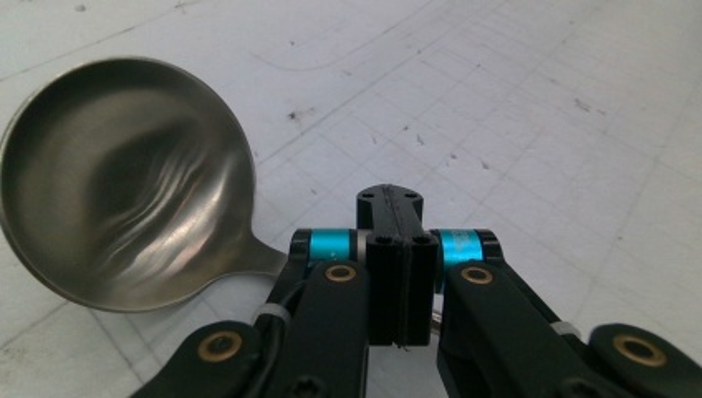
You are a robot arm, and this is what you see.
The spot at (x=217, y=209) sits 117 millimetres from the camera.
The spot at (x=633, y=53) sits 214 millimetres from the camera.
The spot at (x=618, y=364) sits 49 millimetres from the camera.
The spot at (x=399, y=53) sits 199 millimetres from the camera.
The spot at (x=128, y=179) sits 98 millimetres from the camera.
The spot at (x=423, y=158) sits 156 millimetres from the camera.
